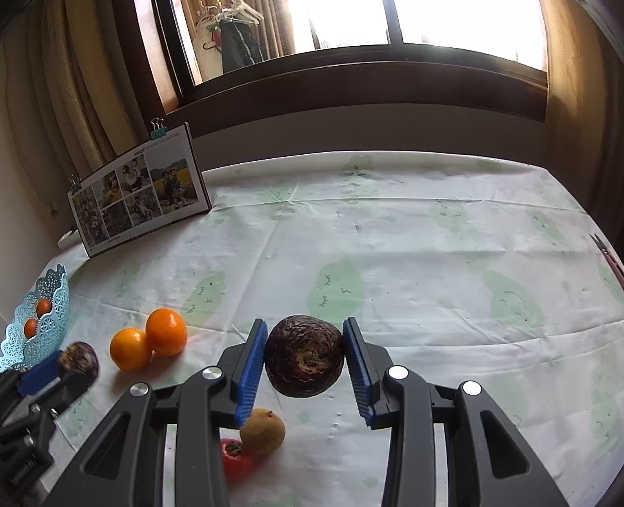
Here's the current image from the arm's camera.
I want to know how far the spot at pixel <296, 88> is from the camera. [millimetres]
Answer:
Approximately 546 millimetres.
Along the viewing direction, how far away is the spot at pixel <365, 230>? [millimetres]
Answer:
Approximately 247 millimetres.
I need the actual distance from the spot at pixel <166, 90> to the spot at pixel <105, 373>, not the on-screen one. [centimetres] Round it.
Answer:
Approximately 85 centimetres.
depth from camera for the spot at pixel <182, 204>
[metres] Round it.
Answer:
Approximately 0.34 metres.
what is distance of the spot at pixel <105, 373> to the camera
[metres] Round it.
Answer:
Approximately 0.16 metres.
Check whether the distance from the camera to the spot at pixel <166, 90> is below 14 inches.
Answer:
No.
